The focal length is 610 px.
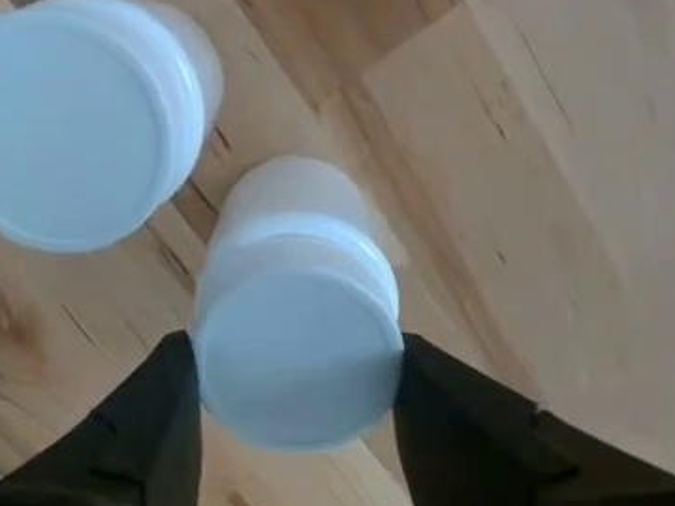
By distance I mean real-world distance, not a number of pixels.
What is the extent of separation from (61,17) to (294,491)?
16.5cm

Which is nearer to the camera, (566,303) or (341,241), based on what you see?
(341,241)

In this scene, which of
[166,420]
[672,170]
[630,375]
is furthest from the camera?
[630,375]

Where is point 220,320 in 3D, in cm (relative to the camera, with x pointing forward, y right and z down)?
(9.7, -1.9, 1.1)

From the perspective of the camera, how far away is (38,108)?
0.08 meters

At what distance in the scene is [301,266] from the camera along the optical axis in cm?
9.7

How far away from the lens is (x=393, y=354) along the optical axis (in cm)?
9.9

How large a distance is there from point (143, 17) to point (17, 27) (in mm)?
22

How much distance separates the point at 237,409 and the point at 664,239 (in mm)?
133

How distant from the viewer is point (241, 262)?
103 mm

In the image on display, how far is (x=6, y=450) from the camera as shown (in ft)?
0.60

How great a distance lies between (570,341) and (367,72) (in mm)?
98

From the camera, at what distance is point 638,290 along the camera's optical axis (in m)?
0.18

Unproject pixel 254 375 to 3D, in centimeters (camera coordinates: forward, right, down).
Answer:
(10.1, -1.4, 2.0)

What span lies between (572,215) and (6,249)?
154 mm

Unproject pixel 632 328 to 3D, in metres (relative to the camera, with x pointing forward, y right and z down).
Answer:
(0.188, 0.083, 0.022)

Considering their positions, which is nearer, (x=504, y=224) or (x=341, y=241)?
(x=341, y=241)

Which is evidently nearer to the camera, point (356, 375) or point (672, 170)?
point (356, 375)

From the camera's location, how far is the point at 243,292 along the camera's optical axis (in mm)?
96

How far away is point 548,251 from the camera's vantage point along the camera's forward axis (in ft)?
0.58

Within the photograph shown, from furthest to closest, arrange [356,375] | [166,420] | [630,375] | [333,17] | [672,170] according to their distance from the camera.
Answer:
[630,375] > [672,170] > [333,17] > [356,375] > [166,420]

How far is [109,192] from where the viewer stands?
0.09 metres

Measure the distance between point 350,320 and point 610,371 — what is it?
124 millimetres
